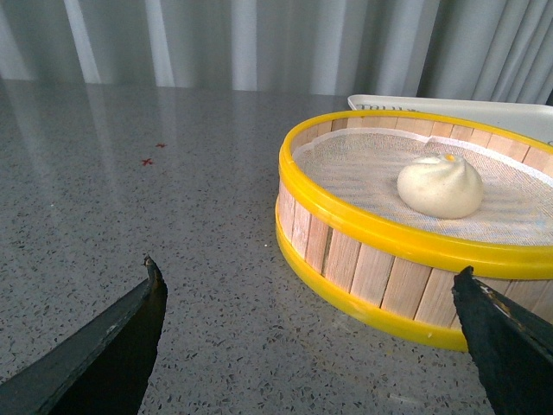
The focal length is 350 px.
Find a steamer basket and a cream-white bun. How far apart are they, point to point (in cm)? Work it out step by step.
Steamer basket: pixel (383, 270), depth ≈ 17.7 cm
Cream-white bun: pixel (441, 186), depth ≈ 23.7 cm
Offset in the image plane ≈ 7.6 cm
Depth offset = 23.7 − 17.7 = 6.0 cm
Straight-line distance = √(offset in the image plane² + depth offset²) = √(7.6² + 6.0²) = 9.7 cm
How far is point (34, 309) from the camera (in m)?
0.195
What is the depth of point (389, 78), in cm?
67.8
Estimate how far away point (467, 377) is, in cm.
17.3
